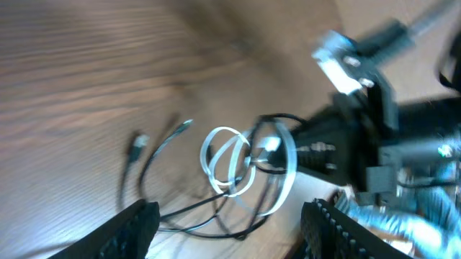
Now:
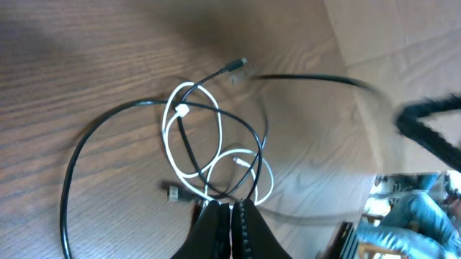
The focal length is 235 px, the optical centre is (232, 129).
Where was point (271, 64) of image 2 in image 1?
[271, 35]
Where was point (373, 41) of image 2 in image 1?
[378, 18]
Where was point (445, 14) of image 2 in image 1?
out of view
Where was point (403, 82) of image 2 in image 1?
[406, 59]
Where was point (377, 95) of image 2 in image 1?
hidden
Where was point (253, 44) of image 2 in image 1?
[254, 15]
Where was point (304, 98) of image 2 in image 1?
[303, 69]
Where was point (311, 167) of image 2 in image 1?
hidden
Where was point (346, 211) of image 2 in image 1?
hidden
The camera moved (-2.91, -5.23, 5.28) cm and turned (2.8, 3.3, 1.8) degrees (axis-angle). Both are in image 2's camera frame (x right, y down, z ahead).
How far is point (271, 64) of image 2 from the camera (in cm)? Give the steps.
Same point in image 1: (271, 35)
Lens distortion: small
Without the rotation = (271, 35) rotated by (-2.8, -3.3, -1.8) degrees = (254, 48)
Disparity in x = 254 - 271 = -17 px
Pixels from centre = 254 - 232 = 22 px
Depth = (focal length · move right - pixels from centre · move ahead) / disparity = (235 · (-2.91) - 22 · 5.28) / (-17) = (-683.85 - 116.16) / (-17) = -800.01 / (-17) = 47.1 cm
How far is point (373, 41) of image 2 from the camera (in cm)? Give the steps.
Same point in image 1: (378, 18)
Lens distortion: small
Without the rotation = (378, 18) rotated by (-2.8, -3.3, -1.8) degrees = (354, 31)
Disparity in x = 354 - 373 = -19 px
Pixels from centre = 354 - 232 = 122 px
Depth = (focal length · move right - pixels from centre · move ahead) / disparity = (235 · (-2.91) - 122 · 5.28) / (-19) = (-683.85 - 644.16) / (-19) = -1328.01 / (-19) = 69.9 cm
